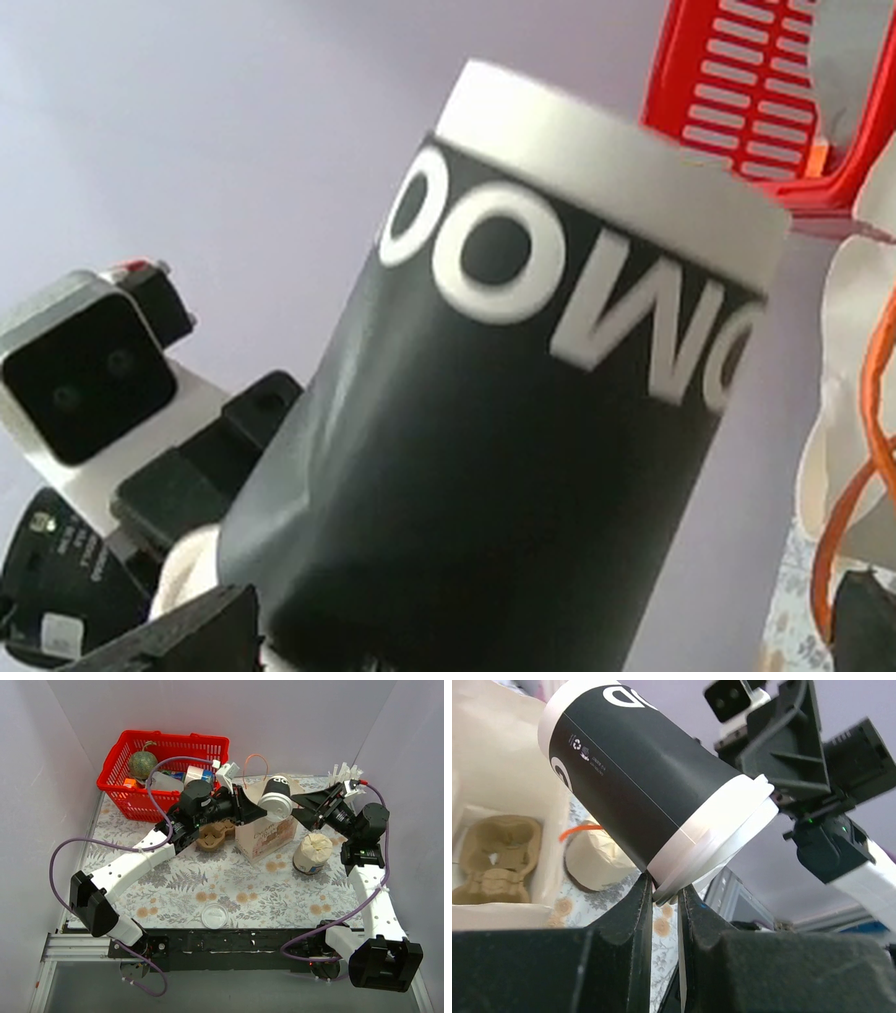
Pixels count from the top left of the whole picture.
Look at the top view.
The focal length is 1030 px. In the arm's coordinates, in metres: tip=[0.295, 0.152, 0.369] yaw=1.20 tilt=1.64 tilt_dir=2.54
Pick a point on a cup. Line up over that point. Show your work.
Cup: pixel (503, 483)
Going straight down, the gripper lands at: (546, 601)
Gap right in the image ≈ 0.013 m, after correcting for the viewing angle (in raw pixels, the point is left of the landing spot)
Gap up in the image ≈ 0.008 m
Image right, in the arm's axes = (cos(yaw), sin(yaw)) = (cos(1.20), sin(1.20)) = (0.362, 0.932)
Image up, in the arm's axes = (-sin(yaw), cos(yaw)) = (-0.932, 0.362)
Move = gap right × image right + gap up × image up = 0.013 × (0.362, 0.932) + 0.008 × (-0.932, 0.362) = (-0.003, 0.015) m
Target = tip + move = (0.295, 0.152) + (-0.003, 0.015) = (0.292, 0.167) m
Distance to move = √((-0.003)² + 0.015²) = 0.015 m
Lined up before the move (within 0.02 m)? 0.015 < 0.02, so yes
